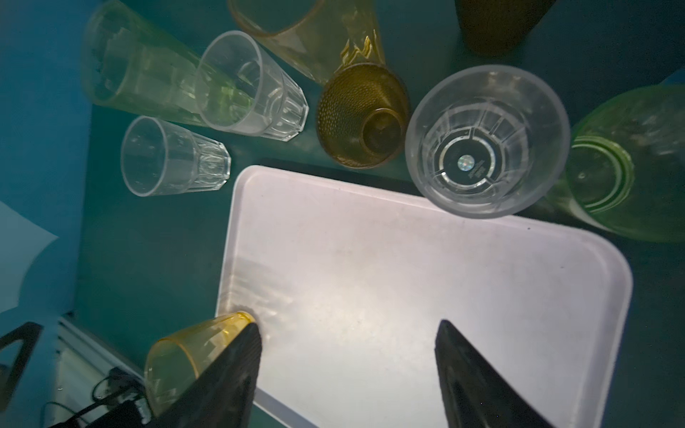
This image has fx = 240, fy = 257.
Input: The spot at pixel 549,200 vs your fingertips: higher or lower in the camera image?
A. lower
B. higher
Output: B
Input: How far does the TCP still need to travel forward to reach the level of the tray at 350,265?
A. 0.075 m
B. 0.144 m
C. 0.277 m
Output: B
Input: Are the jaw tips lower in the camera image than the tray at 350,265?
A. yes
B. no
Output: A
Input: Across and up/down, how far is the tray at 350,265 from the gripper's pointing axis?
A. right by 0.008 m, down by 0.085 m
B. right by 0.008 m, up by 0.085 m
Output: A
